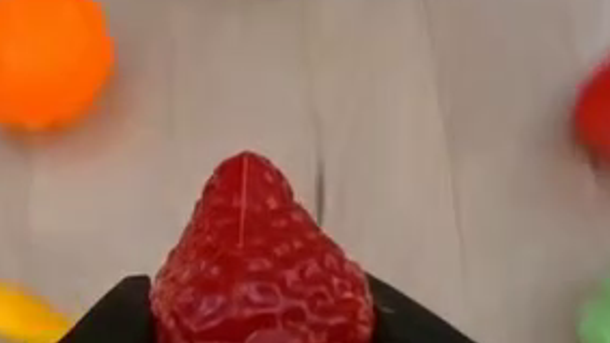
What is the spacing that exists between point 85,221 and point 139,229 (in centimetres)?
1.9

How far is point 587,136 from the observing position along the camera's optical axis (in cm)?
24.0

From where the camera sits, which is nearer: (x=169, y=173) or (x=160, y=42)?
(x=169, y=173)

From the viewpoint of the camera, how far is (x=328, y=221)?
230 millimetres

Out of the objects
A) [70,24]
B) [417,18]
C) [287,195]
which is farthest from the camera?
[417,18]

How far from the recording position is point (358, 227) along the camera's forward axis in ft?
0.755

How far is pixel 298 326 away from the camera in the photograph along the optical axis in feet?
0.266

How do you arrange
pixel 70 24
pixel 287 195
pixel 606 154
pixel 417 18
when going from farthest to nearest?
pixel 417 18 → pixel 606 154 → pixel 70 24 → pixel 287 195

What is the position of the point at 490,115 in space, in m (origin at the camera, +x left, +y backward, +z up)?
(-0.060, -0.250, 0.019)

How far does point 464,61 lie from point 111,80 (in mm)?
124

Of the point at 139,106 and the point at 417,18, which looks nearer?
the point at 139,106

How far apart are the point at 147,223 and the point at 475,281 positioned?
0.104 m

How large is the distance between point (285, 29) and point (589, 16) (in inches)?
4.17

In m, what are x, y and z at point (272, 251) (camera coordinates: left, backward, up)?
(0.004, -0.086, -0.010)

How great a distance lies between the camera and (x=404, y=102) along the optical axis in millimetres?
250

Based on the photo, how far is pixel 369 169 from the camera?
9.39 inches

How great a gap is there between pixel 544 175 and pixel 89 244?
0.488ft

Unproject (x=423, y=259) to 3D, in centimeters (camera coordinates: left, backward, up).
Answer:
(-3.6, -22.7, -2.8)

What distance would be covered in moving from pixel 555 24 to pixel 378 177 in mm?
87

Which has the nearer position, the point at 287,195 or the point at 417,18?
the point at 287,195

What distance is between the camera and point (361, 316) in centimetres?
8.5

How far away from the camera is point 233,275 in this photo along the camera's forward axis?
83 mm

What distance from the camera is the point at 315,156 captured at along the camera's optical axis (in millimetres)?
239
